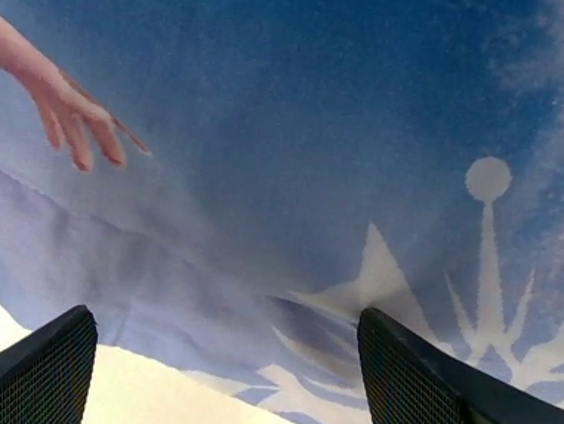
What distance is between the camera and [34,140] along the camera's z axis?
126mm

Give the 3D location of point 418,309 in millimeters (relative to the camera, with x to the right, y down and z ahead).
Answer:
(33, 24, 142)

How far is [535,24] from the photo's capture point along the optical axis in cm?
10.2

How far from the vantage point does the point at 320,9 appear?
0.10 m

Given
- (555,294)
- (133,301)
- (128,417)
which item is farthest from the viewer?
(128,417)

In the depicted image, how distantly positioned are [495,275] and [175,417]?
114 mm

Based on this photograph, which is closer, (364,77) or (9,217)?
(364,77)

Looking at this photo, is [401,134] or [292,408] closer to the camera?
[401,134]

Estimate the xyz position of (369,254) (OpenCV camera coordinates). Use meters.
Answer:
(0.020, 0.010, 0.134)

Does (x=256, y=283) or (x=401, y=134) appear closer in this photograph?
(x=401, y=134)

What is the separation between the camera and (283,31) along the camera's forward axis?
105 millimetres

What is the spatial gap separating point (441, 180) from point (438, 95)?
18 millimetres

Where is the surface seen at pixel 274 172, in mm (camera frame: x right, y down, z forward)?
(-2, -8, 123)

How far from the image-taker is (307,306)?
0.15 meters

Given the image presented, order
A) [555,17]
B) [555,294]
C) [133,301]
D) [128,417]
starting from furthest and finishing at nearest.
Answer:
1. [128,417]
2. [133,301]
3. [555,294]
4. [555,17]

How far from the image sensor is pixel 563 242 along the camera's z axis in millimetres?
125

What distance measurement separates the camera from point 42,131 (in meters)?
0.12

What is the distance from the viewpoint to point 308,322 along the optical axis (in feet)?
0.49

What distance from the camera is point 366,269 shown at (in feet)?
0.45

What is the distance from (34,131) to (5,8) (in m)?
0.03

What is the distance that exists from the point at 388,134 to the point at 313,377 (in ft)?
0.26

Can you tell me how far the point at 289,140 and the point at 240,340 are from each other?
6.5cm
